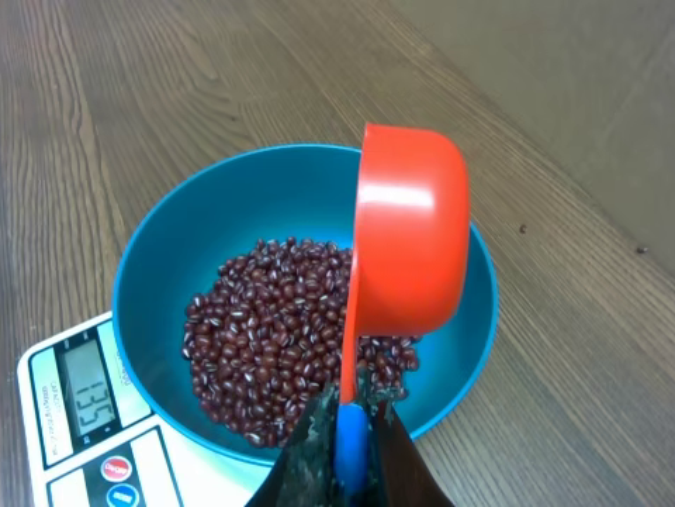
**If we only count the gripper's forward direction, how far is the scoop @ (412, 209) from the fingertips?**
0.027m.

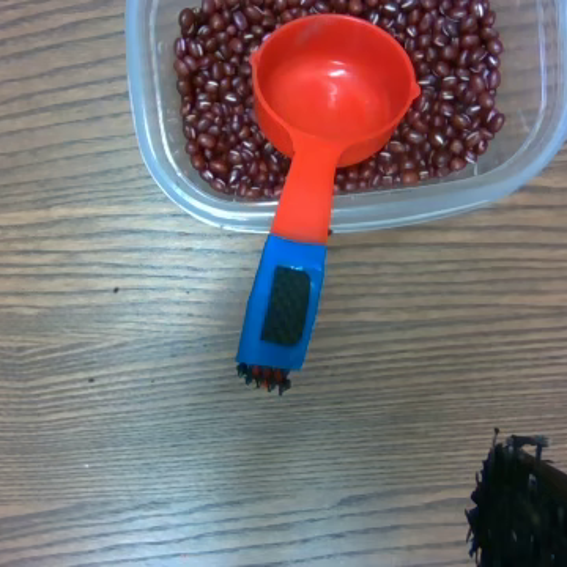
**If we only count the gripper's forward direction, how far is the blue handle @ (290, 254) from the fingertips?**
0.093m.

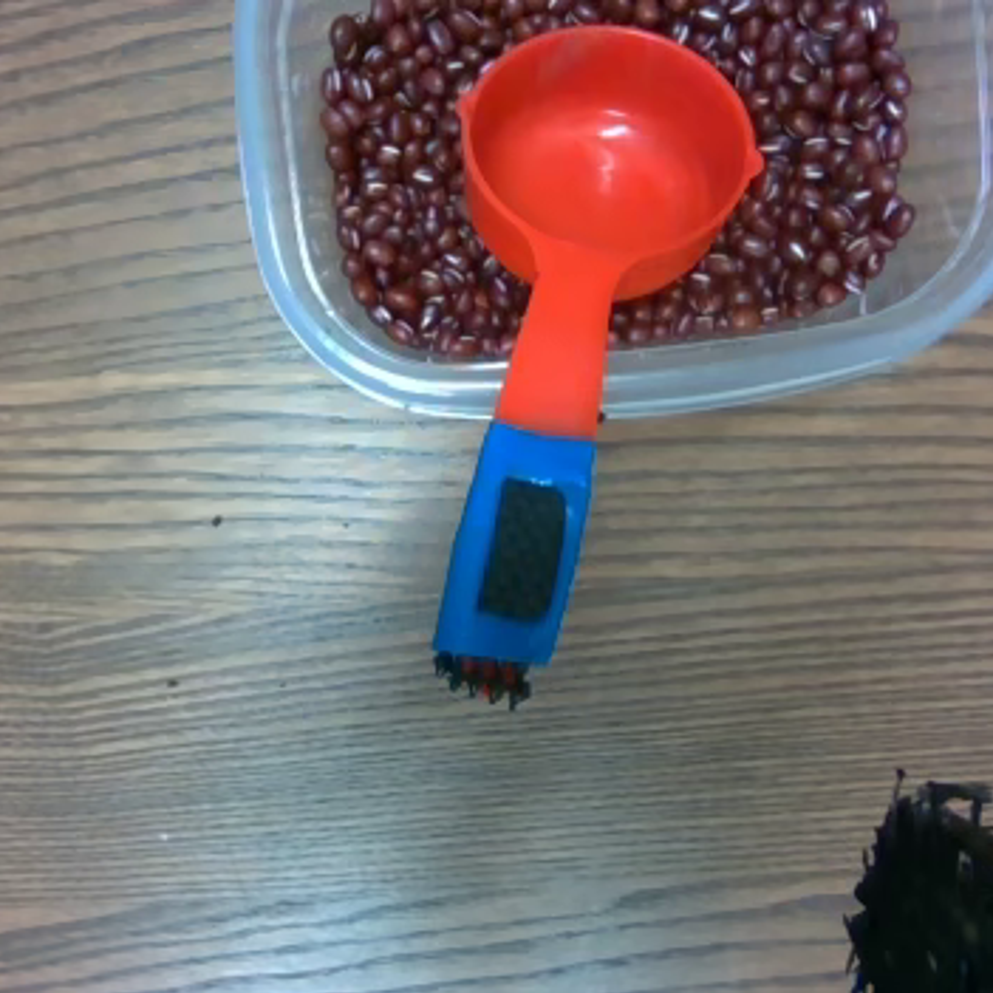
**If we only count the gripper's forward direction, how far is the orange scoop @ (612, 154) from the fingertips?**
0.170m.

